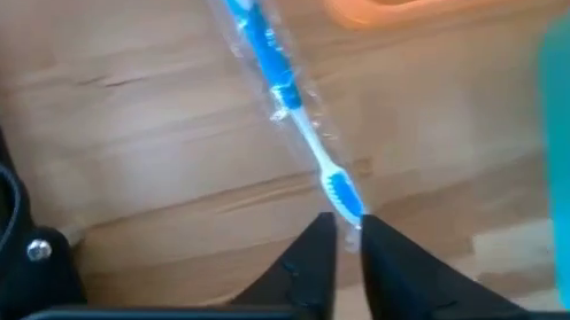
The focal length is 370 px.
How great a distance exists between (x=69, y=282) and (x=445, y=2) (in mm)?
224

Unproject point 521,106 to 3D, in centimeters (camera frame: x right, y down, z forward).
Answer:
(12.9, -3.0, 19.5)

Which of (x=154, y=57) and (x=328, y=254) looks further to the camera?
(x=154, y=57)

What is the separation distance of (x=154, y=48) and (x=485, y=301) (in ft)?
0.572

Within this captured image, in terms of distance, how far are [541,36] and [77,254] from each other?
267 millimetres

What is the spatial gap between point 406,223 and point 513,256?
0.226ft

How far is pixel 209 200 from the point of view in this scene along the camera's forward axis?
192mm

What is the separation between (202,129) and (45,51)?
0.079 metres

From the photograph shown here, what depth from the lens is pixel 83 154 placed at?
0.186m

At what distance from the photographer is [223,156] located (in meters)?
0.190

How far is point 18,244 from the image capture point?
162 millimetres

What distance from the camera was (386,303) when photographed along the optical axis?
7.3 centimetres

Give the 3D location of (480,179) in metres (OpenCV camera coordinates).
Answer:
(0.109, 0.011, 0.198)

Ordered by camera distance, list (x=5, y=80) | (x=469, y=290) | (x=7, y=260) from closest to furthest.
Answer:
1. (x=469, y=290)
2. (x=7, y=260)
3. (x=5, y=80)

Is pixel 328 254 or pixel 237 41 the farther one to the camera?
pixel 237 41

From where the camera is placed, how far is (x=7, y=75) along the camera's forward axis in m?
0.180

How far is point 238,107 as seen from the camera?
188 millimetres

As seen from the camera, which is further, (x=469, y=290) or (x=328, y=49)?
(x=328, y=49)

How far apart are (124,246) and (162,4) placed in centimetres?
12.0

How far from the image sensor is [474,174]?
198 millimetres

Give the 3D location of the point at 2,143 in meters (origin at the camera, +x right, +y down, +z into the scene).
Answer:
(-0.132, -0.007, 0.182)

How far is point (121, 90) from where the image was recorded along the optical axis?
184 mm

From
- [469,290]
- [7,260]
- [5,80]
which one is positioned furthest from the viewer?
[5,80]
